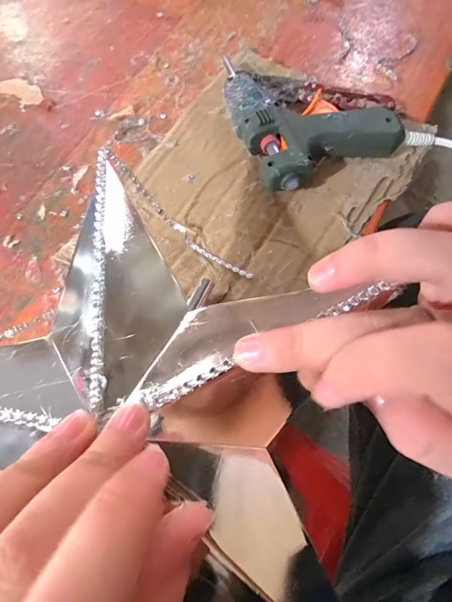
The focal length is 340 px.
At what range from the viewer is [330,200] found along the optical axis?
0.258 m

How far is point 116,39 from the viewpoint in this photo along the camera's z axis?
0.329 m

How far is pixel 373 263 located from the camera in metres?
0.111

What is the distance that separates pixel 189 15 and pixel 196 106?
122 mm

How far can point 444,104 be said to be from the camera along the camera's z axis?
47.33 inches

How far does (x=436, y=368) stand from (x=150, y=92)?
32.3cm

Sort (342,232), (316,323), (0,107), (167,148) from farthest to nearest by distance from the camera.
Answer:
(0,107)
(167,148)
(342,232)
(316,323)

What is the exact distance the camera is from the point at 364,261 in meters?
0.112

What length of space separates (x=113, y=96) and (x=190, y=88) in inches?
2.74

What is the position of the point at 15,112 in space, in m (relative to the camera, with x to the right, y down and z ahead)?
(-0.189, -0.169, 0.305)

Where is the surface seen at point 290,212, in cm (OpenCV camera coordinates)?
(4.8, -6.6, 25.3)

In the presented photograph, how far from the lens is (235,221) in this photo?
254 mm

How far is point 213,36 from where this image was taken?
1.058 ft

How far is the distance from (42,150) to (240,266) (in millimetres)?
204

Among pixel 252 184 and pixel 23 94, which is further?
pixel 23 94

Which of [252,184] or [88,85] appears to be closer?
[252,184]

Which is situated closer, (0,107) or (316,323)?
(316,323)

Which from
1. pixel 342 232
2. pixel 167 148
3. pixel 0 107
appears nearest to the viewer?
pixel 342 232

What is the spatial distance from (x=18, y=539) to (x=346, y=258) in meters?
0.118

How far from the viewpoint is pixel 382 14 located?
31.3cm

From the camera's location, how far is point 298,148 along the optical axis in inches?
9.37

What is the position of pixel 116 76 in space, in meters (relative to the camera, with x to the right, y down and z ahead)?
(-0.101, -0.208, 0.313)

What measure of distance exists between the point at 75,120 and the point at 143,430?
29.4 cm
